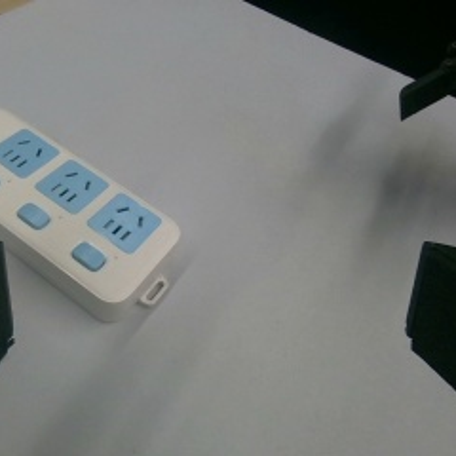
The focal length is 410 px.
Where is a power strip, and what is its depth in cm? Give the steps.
Position in the image: (71, 223)
Opposite edges: (17, 253), (87, 163)
Size in the image = √((87 − 17)² + (253 − 163)²) = 114 px
Actual size ≈ 7.3 cm
Depth = focal length × actual size ÷ size in the image = 410 × 7.3 ÷ 114 = 26.3 cm
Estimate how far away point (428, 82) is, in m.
0.296
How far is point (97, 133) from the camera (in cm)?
33.5
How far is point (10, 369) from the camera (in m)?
0.218
